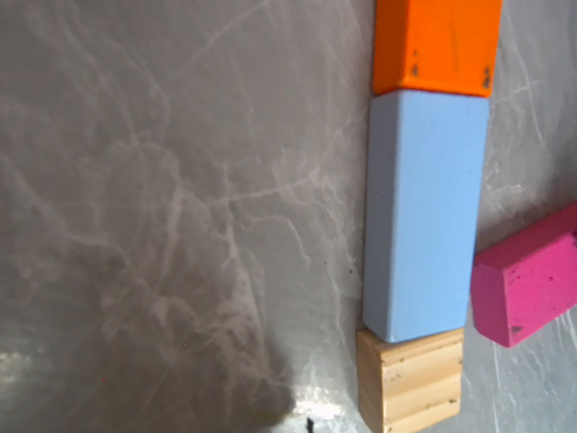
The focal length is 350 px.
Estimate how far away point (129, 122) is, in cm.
7.3
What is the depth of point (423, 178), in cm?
8.7
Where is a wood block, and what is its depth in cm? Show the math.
Pixel: (410, 373)
Opposite edges: (358, 387), (460, 386)
Size in pixels = sqrt((460 - 358)**2 + (387 - 386)**2) = 102 px
Real size ~ 3.2 cm
Distance from the camera = focal length * real size / size in pixels = 350 * 3.2 / 102 = 11.0 cm
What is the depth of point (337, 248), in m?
0.099
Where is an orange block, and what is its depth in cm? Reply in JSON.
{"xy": [438, 12], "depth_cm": 8.0}
